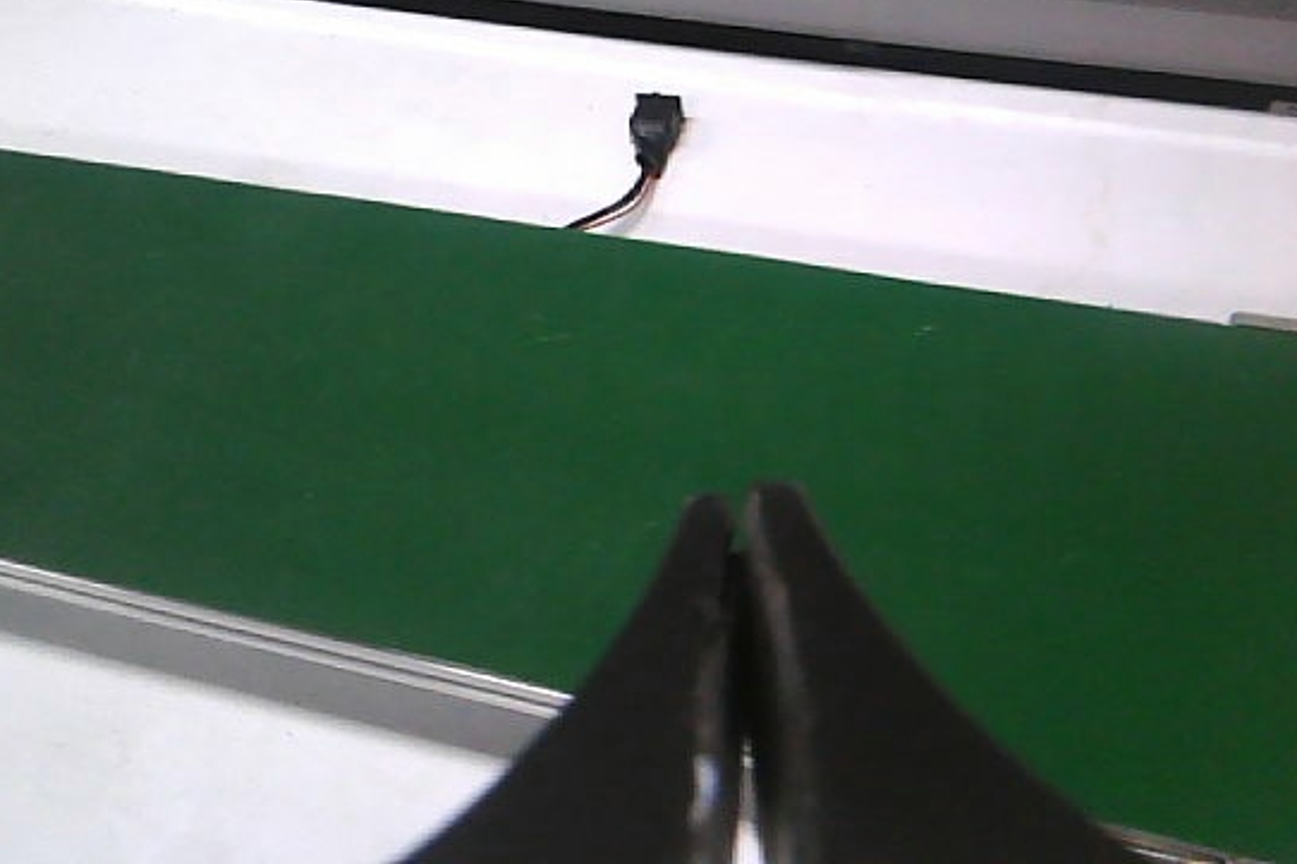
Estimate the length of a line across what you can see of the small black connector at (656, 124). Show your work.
Actual size ≈ 3.6 cm
Opposite edges: (656, 94), (656, 175)
Size in the image = 175 - 94 = 81 px
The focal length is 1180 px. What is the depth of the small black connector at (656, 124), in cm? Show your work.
Depth = focal length × actual size / size in the image = 1180 × 3.6 / 81 = 52.4 cm
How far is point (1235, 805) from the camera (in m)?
0.266
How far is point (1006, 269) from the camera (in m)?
0.456
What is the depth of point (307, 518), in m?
0.333
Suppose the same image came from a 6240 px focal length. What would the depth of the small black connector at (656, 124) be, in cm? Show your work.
Depth = focal length × actual size / size in the image = 6240 × 3.6 / 81 = 277.3 cm
